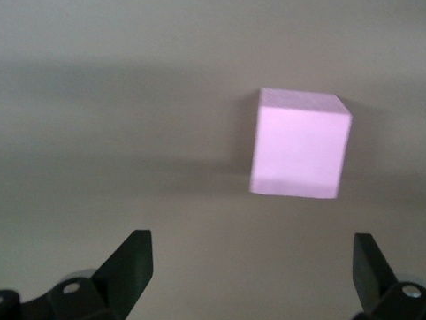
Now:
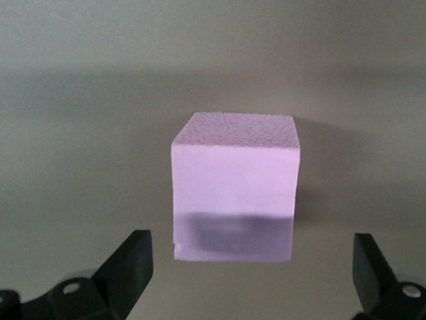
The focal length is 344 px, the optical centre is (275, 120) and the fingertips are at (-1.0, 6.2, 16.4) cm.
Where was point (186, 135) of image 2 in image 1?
[266, 101]
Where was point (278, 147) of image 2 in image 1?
[335, 114]
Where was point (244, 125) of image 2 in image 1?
[303, 98]
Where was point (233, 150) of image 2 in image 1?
[303, 114]
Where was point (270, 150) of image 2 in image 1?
[330, 116]
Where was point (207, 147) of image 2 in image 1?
[285, 110]
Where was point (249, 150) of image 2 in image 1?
[314, 114]
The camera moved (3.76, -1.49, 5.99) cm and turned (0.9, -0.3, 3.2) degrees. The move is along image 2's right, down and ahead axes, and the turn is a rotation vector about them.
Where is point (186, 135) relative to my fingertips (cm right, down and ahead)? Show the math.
Same point in image 1: (266, 101)
Lens distortion: small
With the camera's turn undone = (266, 101) rotated by (-0.9, 0.3, -3.2) degrees = (267, 107)
Parallax in x = 267 - 186 = 81 px
Pixels from centre = 267 - 275 = -8 px
Depth = (focal length · move right - pixels from centre · move ahead) / parallax = (344 · 3.76 - (-8) · 5.99) / 81 = (1293.44 - (-47.92)) / 81 = 1341.36 / 81 = 16.6 cm
Right of the camera = (x - centre x) · depth / focal length = (186 - 275) · 16.6 / 344 = -4.3 cm
Down from the camera = (y - centre y) · depth / focal length = (135 - 120) · 16.6 / 344 = 0.7 cm
Offset = (right, down, depth) - fingertips = (-4.3, 0.7, 16.6) - (-1.0, 6.2, 16.4) = (-3.3, -5.5, 0.2) cm
Between the fingers? no
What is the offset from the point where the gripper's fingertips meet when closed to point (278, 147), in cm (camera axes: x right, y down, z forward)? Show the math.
Same point in image 1: (335, 114)
Lens distortion: small
With the camera's turn undone = (335, 114) rotated by (-0.9, 0.3, -3.2) degrees = (337, 116)
Parallax in x = 337 - 278 = 59 px
Pixels from centre = 337 - 275 = 62 px
Depth = (focal length · move right - pixels from centre · move ahead) / parallax = (344 · 3.76 - 62 · 5.99) / 59 = (1293.44 - 371.38) / 59 = 922.06 / 59 = 15.6 cm
Right of the camera = (x - centre x) · depth / focal length = (278 - 275) · 15.6 / 344 = 0.1 cm
Down from the camera = (y - centre y) · depth / focal length = (147 - 120) · 15.6 / 344 = 1.2 cm
Offset = (right, down, depth) - fingertips = (0.1, 1.2, 15.6) - (-1.0, 6.2, 16.4) = (1.1, -5.0, -0.8) cm
Between the fingers? no
